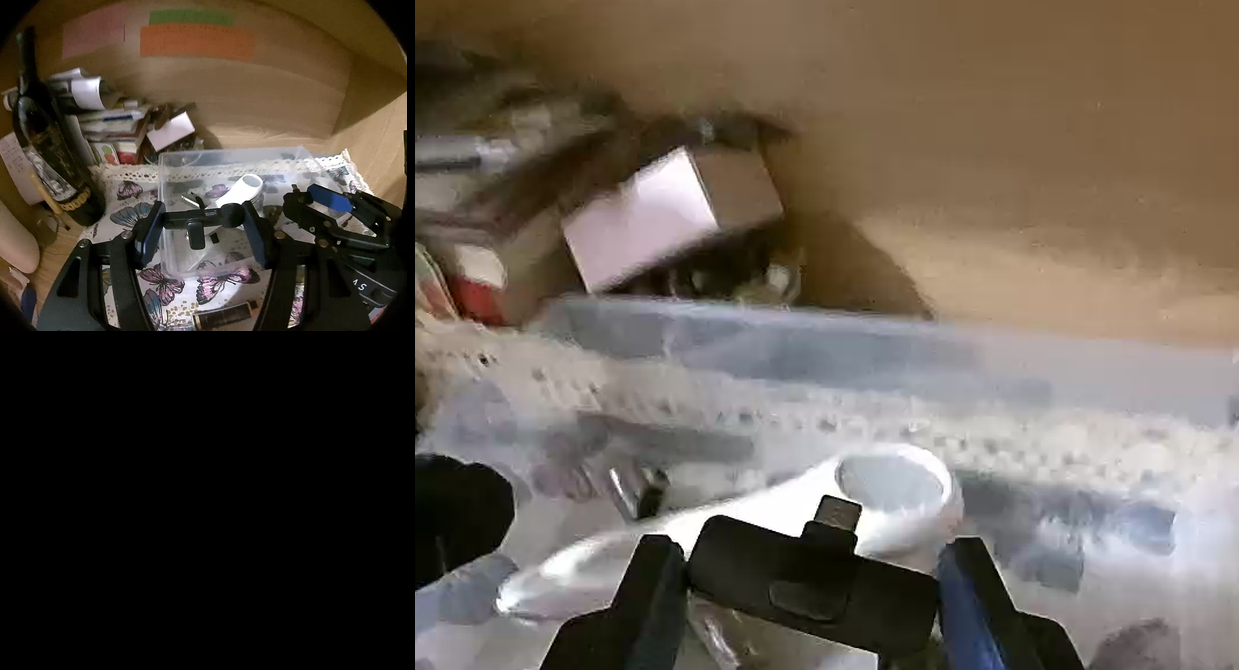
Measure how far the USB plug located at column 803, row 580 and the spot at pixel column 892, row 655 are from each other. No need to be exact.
20mm

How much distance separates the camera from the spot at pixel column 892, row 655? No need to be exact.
113mm

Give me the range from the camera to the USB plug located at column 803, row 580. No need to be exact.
116mm

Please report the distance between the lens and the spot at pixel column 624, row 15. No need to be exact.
309mm

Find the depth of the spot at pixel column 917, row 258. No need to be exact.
334mm

